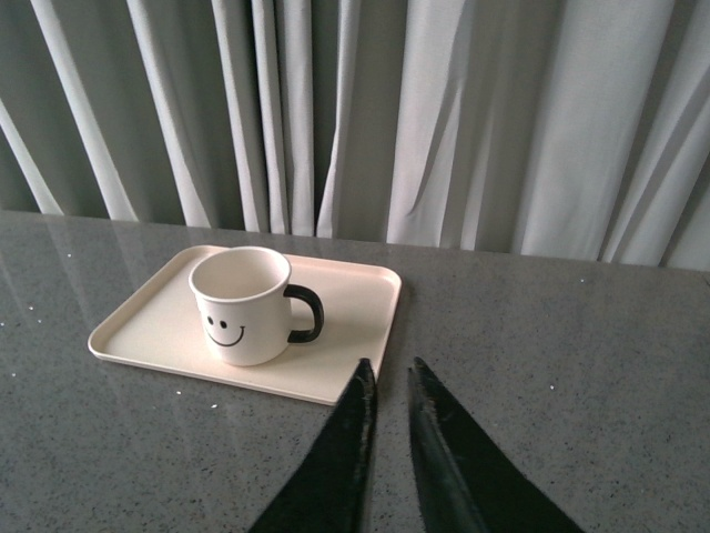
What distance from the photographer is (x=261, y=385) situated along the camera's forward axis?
1.309 feet

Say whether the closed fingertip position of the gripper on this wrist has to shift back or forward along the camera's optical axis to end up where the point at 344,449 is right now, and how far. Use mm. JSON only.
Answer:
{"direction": "back", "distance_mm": 31}

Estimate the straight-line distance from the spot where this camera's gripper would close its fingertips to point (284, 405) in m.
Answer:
0.32

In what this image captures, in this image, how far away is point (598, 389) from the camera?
1.344 ft

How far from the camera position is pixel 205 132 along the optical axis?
630 millimetres

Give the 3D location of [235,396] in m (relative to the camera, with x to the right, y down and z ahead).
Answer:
(-0.110, 0.115, 0.404)

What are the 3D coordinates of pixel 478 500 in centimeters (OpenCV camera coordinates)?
(1.7, 3.2, 6.1)

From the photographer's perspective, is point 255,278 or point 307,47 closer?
point 255,278

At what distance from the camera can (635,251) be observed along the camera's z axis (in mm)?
579

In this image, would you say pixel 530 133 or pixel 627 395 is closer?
pixel 627 395

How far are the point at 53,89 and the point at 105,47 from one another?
0.12m

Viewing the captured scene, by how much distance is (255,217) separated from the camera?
26.25 inches

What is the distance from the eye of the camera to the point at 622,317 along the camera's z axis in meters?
0.50

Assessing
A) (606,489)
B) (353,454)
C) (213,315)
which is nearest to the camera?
(353,454)

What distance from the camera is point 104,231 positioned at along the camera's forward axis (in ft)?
2.26

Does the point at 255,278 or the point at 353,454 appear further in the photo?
the point at 255,278

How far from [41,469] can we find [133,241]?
386 millimetres

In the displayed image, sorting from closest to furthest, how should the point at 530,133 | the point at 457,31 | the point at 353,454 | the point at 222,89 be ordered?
the point at 353,454
the point at 457,31
the point at 530,133
the point at 222,89

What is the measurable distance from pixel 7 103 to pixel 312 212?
460mm

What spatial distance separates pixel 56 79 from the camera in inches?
24.88

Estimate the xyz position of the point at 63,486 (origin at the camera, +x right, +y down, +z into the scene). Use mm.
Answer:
(-219, 162, 329)

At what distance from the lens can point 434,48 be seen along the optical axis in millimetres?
464

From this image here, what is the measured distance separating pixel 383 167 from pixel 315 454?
0.57m

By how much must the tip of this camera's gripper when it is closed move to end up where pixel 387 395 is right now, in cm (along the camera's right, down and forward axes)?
(2.2, 9.1, 30.5)

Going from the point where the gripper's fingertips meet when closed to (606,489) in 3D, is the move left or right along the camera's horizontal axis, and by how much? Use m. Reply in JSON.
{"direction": "right", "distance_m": 0.179}

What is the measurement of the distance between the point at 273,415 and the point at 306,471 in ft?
1.12

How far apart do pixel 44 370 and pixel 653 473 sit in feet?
1.80
